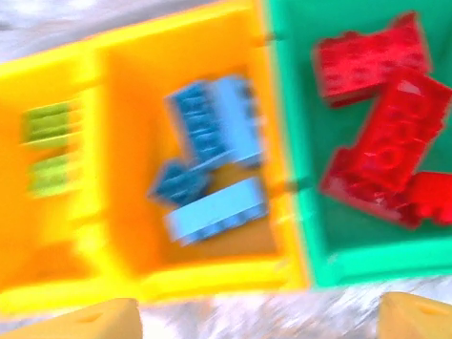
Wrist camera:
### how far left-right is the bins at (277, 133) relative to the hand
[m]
right by 0.011

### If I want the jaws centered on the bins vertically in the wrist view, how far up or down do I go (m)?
up by 0.004

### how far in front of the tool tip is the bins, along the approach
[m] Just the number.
0.124

